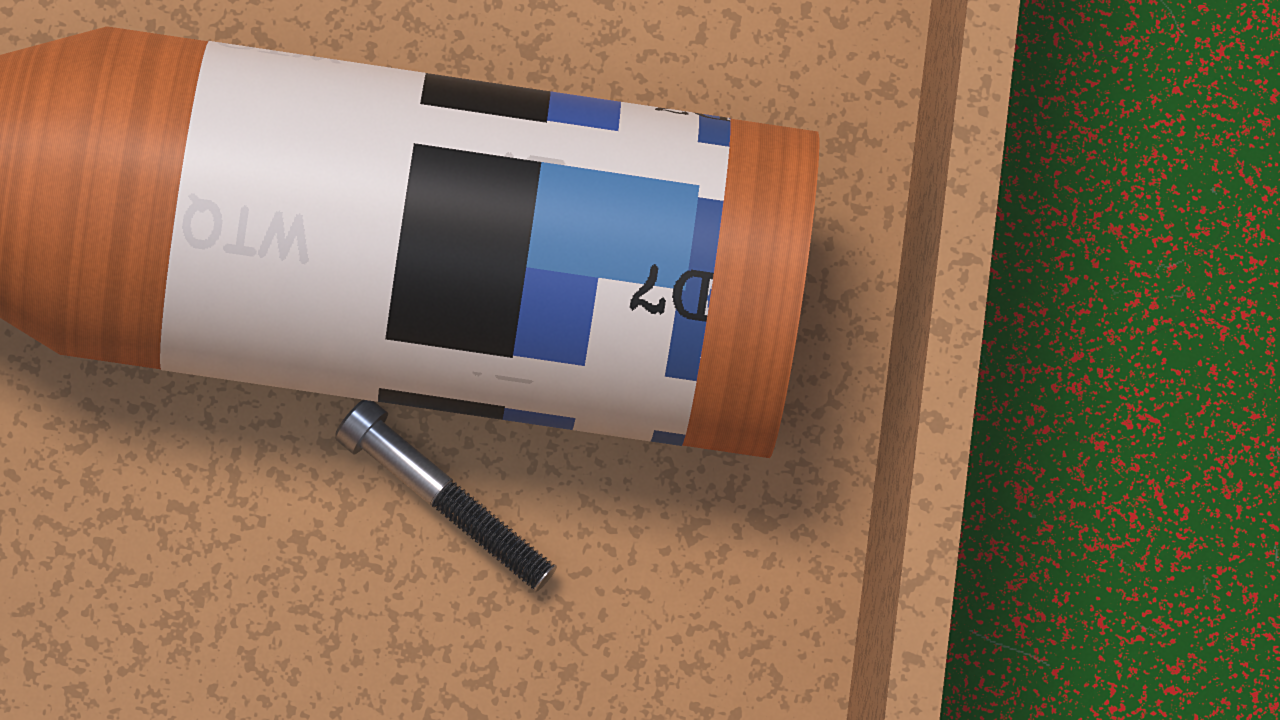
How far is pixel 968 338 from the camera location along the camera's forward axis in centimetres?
88.0

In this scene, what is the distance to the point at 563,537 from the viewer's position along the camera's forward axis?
0.939 metres

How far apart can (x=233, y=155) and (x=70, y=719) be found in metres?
0.101

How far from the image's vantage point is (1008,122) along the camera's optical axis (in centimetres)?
97.4

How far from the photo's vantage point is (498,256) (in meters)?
0.898

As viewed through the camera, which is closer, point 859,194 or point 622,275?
point 622,275

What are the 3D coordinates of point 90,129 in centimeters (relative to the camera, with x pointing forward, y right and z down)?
(89.7, -9.0, -3.8)

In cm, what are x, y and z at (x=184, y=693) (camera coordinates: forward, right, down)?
(92.5, -7.7, 5.6)

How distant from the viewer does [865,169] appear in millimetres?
966

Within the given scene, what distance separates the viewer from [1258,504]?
95.4 centimetres

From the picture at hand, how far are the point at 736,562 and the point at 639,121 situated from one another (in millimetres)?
81

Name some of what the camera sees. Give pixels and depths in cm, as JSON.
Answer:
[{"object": "bolt", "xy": [441, 491], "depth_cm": 93.2}]

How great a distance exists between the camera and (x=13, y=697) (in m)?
0.922

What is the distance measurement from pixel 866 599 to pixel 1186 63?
0.403ft

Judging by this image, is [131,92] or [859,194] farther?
[859,194]

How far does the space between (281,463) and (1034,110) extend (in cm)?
15.0

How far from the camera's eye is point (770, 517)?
943mm
